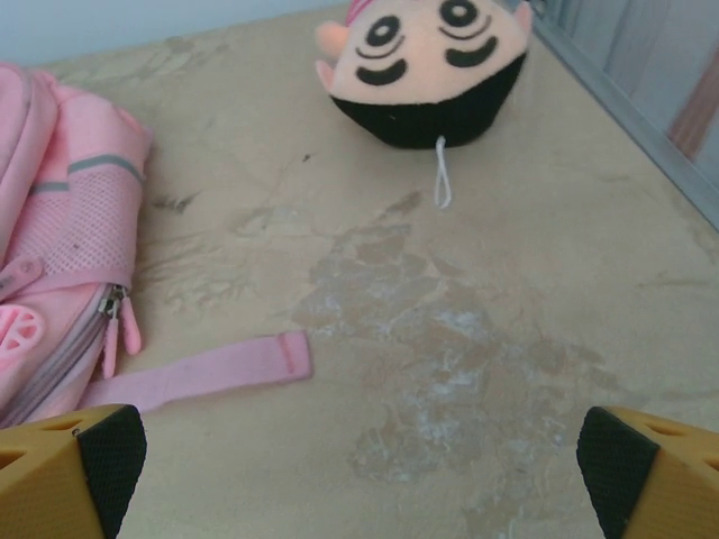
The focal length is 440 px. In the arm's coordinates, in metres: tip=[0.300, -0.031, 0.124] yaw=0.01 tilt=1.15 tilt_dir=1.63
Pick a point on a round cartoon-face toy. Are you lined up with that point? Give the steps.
Round cartoon-face toy: at (434, 62)
Where the gripper would land if lowered vertically: (396, 526)
Error right in the image ≈ 0.038 m
Error up in the image ≈ 0.212 m
Image right, in the arm's axes = (cos(yaw), sin(yaw)) = (cos(0.01), sin(0.01)) = (1.000, 0.010)
Image up, in the arm's axes = (-sin(yaw), cos(yaw)) = (-0.010, 1.000)
Move = error right · image right + error up · image up = 0.038 · (1.000, 0.010) + 0.212 · (-0.010, 1.000) = (0.036, 0.212) m
Goal = tip + move = (0.300, -0.031) + (0.036, 0.212) = (0.336, 0.181) m
Distance to move = √(0.036² + 0.212²) = 0.215 m
Lined up (within 0.02 m)? 0.215 ≥ 0.02, so no
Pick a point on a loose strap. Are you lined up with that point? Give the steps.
Loose strap: at (214, 371)
Where the gripper would land if lowered vertically: (396, 526)
Error right in the image ≈ -0.089 m
Error up in the image ≈ 0.071 m
Image right, in the arm's axes = (cos(yaw), sin(yaw)) = (cos(0.01), sin(0.01)) = (1.000, 0.010)
Image up, in the arm's axes = (-sin(yaw), cos(yaw)) = (-0.010, 1.000)
Move = error right · image right + error up · image up = -0.089 · (1.000, 0.010) + 0.071 · (-0.010, 1.000) = (-0.090, 0.070) m
Goal = tip + move = (0.300, -0.031) + (-0.090, 0.070) = (0.210, 0.039) m
Distance to move = √((-0.090)² + 0.070²) = 0.114 m
Lined up (within 0.02 m)? 0.114 ≥ 0.02, so no
